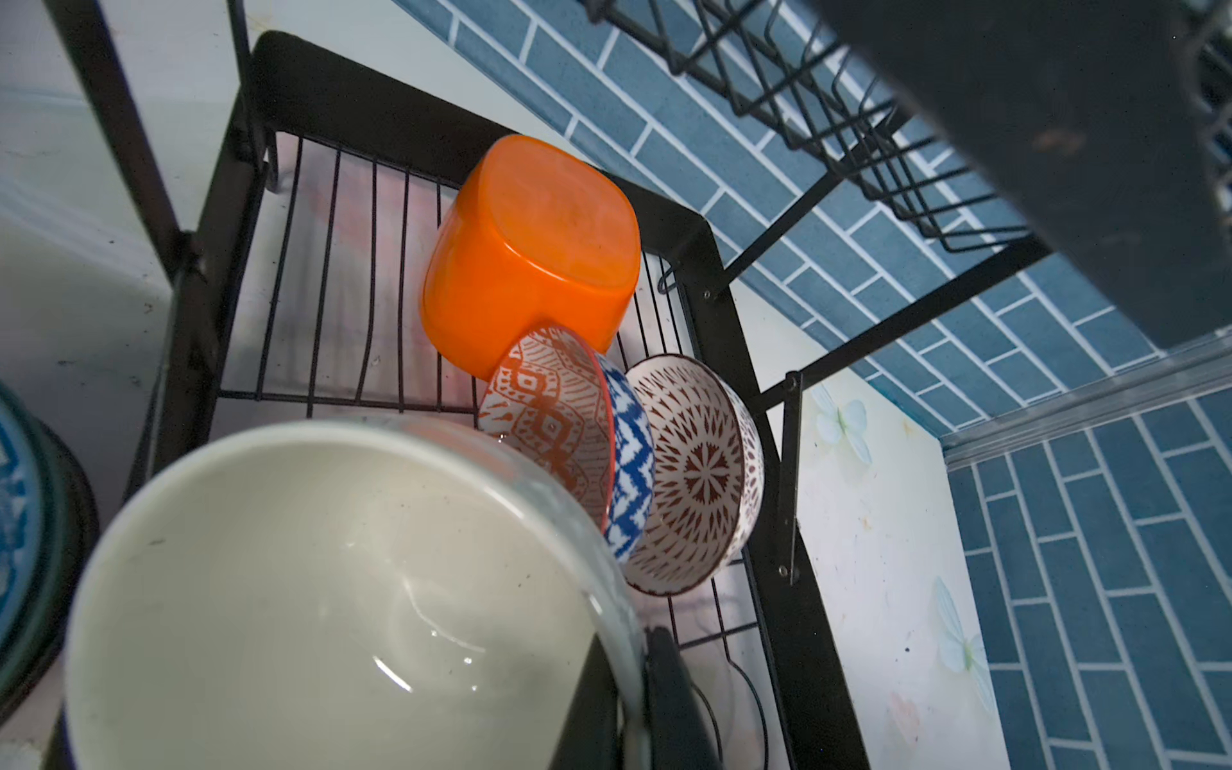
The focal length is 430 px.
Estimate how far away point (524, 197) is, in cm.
19.6
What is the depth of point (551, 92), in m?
0.41
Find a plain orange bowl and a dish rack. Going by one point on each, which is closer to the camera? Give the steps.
Plain orange bowl: pixel (536, 258), depth ≈ 18.8 cm
Dish rack: pixel (318, 110), depth ≈ 22.6 cm
Depths: 18.8 < 22.6
Closer to the camera: plain orange bowl
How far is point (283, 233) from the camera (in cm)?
23.4
